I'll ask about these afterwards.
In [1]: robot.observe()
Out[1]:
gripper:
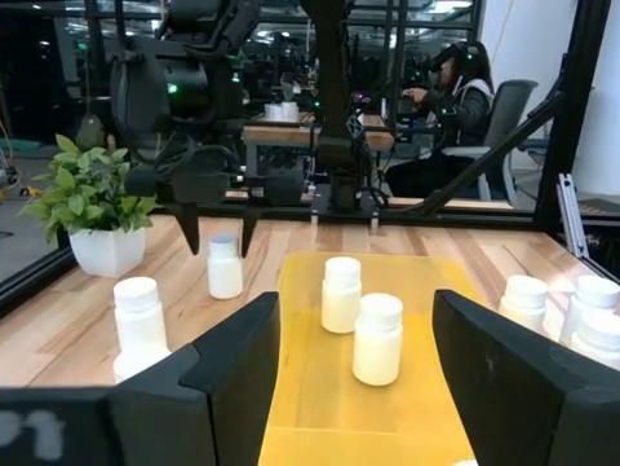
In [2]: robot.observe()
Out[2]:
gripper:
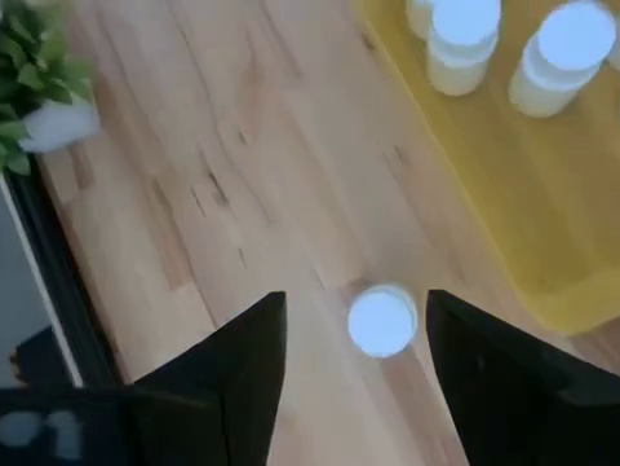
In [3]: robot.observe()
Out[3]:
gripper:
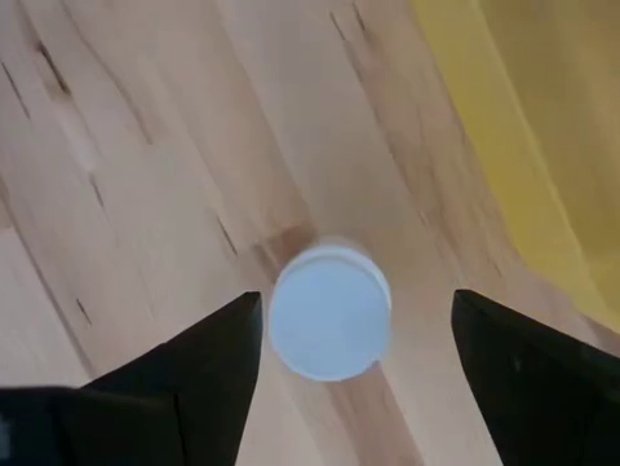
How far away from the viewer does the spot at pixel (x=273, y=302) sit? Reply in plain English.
Approximately 0.122 metres.

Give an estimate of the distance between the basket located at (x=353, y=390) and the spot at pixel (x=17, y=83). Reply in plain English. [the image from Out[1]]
Approximately 4.792 metres.

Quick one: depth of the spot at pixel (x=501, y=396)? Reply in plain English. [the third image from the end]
0.071 metres or so.

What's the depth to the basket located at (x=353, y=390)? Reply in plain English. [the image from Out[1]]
I'd say 0.351 metres.

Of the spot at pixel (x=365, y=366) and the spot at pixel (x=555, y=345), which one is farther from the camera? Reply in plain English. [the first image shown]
The spot at pixel (x=365, y=366) sits farther back.

